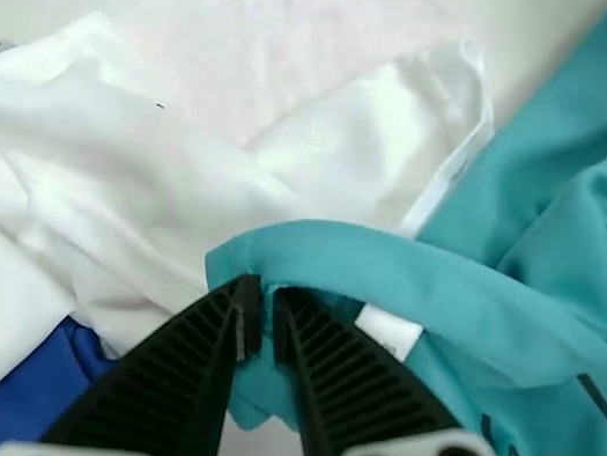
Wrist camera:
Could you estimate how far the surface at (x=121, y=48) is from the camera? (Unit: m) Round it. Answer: 0.22
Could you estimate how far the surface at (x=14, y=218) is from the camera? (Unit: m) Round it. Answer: 0.21
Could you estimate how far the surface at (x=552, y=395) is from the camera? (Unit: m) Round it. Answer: 0.14
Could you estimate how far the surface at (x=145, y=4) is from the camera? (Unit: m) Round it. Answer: 0.21
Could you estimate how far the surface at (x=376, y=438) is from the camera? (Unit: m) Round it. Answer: 0.08
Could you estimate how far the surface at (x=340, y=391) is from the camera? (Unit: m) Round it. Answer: 0.09
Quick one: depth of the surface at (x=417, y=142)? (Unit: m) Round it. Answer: 0.17
